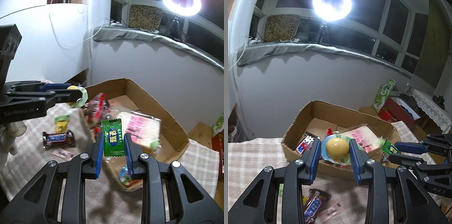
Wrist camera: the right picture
| lens-to-blue-and-red bar located at (306, 144) distance | 0.208m |
| the yellow jelly cup located at (337, 146) depth estimate | 0.104m |
| the point at (328, 65) distance from viewpoint | 0.579m |
